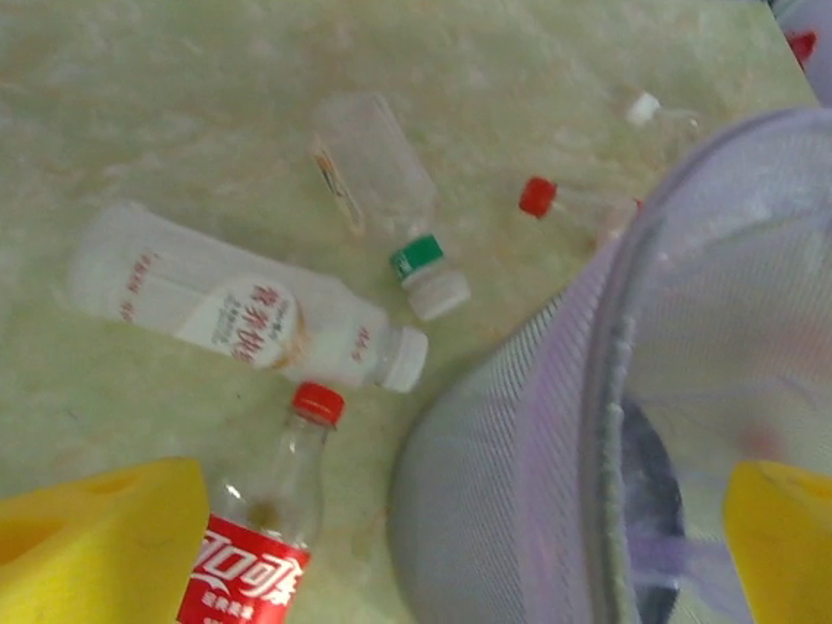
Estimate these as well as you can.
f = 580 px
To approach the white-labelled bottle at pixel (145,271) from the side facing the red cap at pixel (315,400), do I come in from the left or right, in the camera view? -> right
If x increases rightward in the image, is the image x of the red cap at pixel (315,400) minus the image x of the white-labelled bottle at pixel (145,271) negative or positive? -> positive
